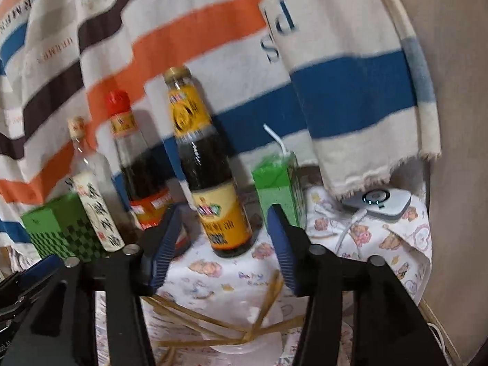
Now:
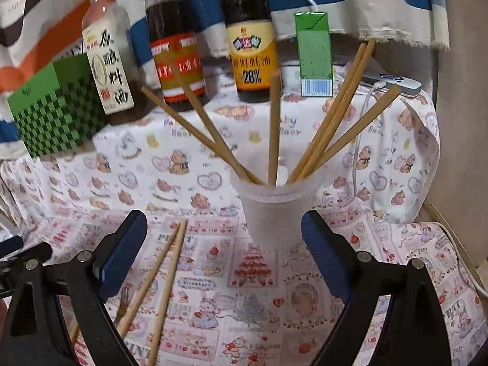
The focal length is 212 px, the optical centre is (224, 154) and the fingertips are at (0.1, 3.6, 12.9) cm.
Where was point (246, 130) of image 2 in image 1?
[218, 284]
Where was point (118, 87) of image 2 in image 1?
[110, 233]
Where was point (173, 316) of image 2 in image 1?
out of view
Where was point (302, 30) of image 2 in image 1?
[261, 188]
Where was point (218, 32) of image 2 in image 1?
[186, 189]
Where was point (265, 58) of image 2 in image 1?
[227, 222]
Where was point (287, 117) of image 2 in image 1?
[254, 273]
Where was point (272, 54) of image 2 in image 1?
[235, 216]
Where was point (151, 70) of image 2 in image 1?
[136, 219]
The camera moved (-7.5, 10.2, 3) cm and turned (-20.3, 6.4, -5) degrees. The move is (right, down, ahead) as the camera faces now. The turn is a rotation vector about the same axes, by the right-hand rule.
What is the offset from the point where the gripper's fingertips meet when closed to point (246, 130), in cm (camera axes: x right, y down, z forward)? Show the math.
Same point in image 1: (218, 284)
Lens distortion: too large to triangulate
Estimated depth ~ 25.3 cm
Right of the camera = (x - centre x) * depth / focal length = (246 - 224) * 25.3 / 212 = 2.6 cm
Down from the camera = (y - centre y) * depth / focal length = (130 - 154) * 25.3 / 212 = -2.9 cm
From the fingertips = (right, down, depth) - fingertips = (2.6, -2.9, 25.3) - (0.1, 3.6, 12.9) = (2.5, -6.5, 12.4) cm
Between the fingers? no
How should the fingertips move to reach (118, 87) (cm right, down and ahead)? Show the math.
Same point in image 1: (110, 233)
Lens distortion: too large to triangulate
Estimated depth ~ 26.4 cm
Right of the camera ~ -15.2 cm
Down from the camera ~ -9.5 cm
From the fingertips = (right, down, depth) - fingertips = (-15.2, -9.5, 26.4) - (0.1, 3.6, 12.9) = (-15.3, -13.1, 13.5) cm
Between the fingers? no
